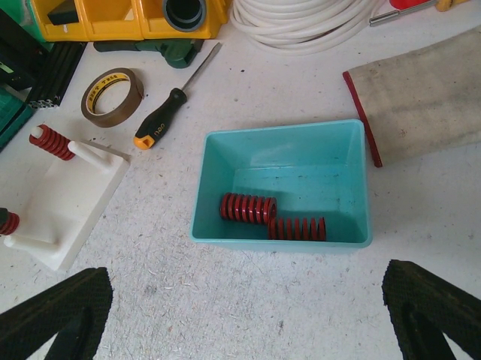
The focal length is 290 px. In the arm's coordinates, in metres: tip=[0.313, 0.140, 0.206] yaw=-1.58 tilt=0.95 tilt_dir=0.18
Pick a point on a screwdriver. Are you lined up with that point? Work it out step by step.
Screwdriver: at (170, 112)
Where the gripper would land if lowered vertically: (299, 306)
Gap right in the image ≈ -0.149 m
Gap up in the image ≈ 0.241 m
Image right, in the arm's axes = (cos(yaw), sin(yaw)) = (cos(-1.58), sin(-1.58)) = (-0.009, -1.000)
Image up, in the arm's axes = (-sin(yaw), cos(yaw)) = (1.000, -0.009)
Move = gap right · image right + gap up · image up = -0.149 · (-0.009, -1.000) + 0.241 · (1.000, -0.009) = (0.242, 0.147) m
Goal = tip + move = (0.313, 0.140) + (0.242, 0.147) = (0.555, 0.287) m
Length of the move = √(0.242² + 0.147²) = 0.283 m
Lined up (within 0.02 m)? 0.283 ≥ 0.02, so no
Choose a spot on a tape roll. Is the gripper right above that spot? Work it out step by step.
Tape roll: at (113, 96)
Where the gripper would land if lowered vertically: (299, 306)
Gap right in the image ≈ -0.263 m
Gap up in the image ≈ 0.309 m
Image right, in the arm's axes = (cos(yaw), sin(yaw)) = (cos(-1.58), sin(-1.58)) = (-0.009, -1.000)
Image up, in the arm's axes = (-sin(yaw), cos(yaw)) = (1.000, -0.009)
Move = gap right · image right + gap up · image up = -0.263 · (-0.009, -1.000) + 0.309 · (1.000, -0.009) = (0.311, 0.260) m
Goal = tip + move = (0.313, 0.140) + (0.311, 0.260) = (0.624, 0.400) m
Length of the move = √(0.311² + 0.260²) = 0.405 m
Lined up (within 0.02 m)? 0.405 ≥ 0.02, so no
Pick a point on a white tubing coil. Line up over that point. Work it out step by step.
White tubing coil: at (300, 22)
Where the gripper would land if lowered vertically: (299, 306)
Gap right in the image ≈ 0.034 m
Gap up in the image ≈ 0.315 m
Image right, in the arm's axes = (cos(yaw), sin(yaw)) = (cos(-1.58), sin(-1.58)) = (-0.009, -1.000)
Image up, in the arm's axes = (-sin(yaw), cos(yaw)) = (1.000, -0.009)
Move = gap right · image right + gap up · image up = 0.034 · (-0.009, -1.000) + 0.315 · (1.000, -0.009) = (0.315, -0.037) m
Goal = tip + move = (0.313, 0.140) + (0.315, -0.037) = (0.628, 0.103) m
Length of the move = √(0.315² + (-0.037)²) = 0.317 m
Lined up before the move (within 0.02 m)? 0.317 ≥ 0.02, so no
